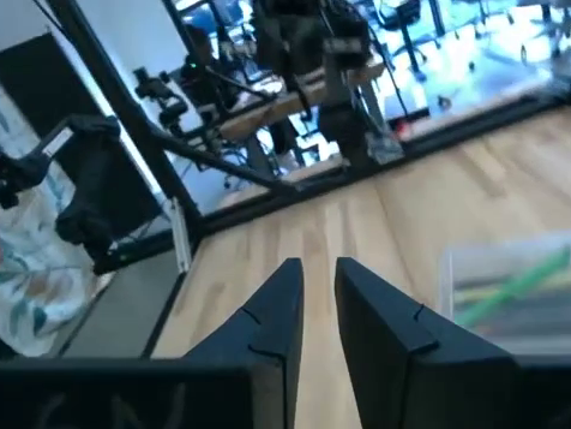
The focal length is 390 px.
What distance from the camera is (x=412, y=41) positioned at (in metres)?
4.154

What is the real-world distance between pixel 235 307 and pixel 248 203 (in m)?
0.302

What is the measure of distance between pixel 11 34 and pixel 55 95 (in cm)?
46.7

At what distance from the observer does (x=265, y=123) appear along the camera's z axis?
5.742 ft

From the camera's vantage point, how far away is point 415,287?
459 millimetres

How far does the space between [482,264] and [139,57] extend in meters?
3.299

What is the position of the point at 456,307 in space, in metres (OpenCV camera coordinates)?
(0.181, 0.098, 0.412)

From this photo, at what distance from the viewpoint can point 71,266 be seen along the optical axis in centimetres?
274.4

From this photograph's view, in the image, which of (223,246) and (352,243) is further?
(223,246)

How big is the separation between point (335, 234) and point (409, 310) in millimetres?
560

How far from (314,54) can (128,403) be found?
47.4cm

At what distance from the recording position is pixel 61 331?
2610mm

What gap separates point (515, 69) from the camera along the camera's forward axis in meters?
3.263

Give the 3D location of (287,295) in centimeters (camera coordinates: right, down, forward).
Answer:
(0.0, 1.6, 8.1)

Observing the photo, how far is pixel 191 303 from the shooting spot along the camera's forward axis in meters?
0.638

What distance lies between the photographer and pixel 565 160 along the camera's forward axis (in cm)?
54.4

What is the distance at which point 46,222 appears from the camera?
2655 millimetres

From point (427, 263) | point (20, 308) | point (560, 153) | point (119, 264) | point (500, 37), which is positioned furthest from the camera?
point (500, 37)

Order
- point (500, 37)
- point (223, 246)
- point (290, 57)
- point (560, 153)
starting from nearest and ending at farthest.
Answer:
point (290, 57)
point (560, 153)
point (223, 246)
point (500, 37)

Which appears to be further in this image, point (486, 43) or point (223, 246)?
point (486, 43)

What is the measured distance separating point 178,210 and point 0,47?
2.751m

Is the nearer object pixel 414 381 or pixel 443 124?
pixel 414 381

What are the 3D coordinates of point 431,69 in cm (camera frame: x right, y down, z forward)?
(144.3, -143.7, 384.4)
